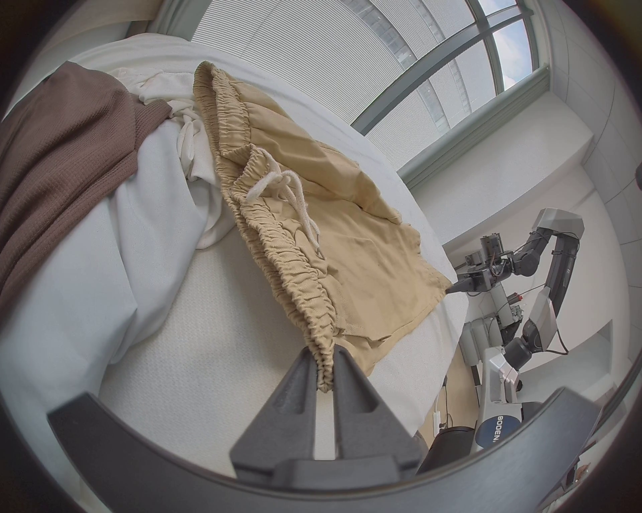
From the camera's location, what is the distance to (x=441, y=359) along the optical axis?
29.2cm

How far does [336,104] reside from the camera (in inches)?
40.58

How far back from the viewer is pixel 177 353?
0.077 metres

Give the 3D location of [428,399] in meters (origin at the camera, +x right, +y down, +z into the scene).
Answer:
(0.178, 0.237, 0.205)

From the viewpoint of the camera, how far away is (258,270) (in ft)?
0.467

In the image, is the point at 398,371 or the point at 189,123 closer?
the point at 189,123

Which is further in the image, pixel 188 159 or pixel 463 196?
pixel 463 196

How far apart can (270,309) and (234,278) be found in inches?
1.48

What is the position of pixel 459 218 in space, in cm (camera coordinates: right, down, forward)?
(151.0, -42.5, 155.2)

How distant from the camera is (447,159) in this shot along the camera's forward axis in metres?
1.485

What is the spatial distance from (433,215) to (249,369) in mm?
2187

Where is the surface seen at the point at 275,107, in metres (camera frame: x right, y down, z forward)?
(-0.050, -0.164, 0.149)

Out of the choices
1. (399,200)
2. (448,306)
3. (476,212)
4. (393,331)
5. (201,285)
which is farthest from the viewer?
(476,212)

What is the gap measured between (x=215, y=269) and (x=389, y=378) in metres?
0.221

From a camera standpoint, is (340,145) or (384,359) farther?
(340,145)

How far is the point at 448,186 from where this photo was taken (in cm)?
160.1

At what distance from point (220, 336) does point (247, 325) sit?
0.85 inches

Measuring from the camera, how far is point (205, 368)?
3.29 inches

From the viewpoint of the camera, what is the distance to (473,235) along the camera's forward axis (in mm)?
1717

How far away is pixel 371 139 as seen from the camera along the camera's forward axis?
4.290 ft

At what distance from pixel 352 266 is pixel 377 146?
161.5 cm

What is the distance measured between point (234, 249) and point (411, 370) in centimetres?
28.0

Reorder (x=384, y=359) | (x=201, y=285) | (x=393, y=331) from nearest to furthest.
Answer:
(x=201, y=285) < (x=384, y=359) < (x=393, y=331)
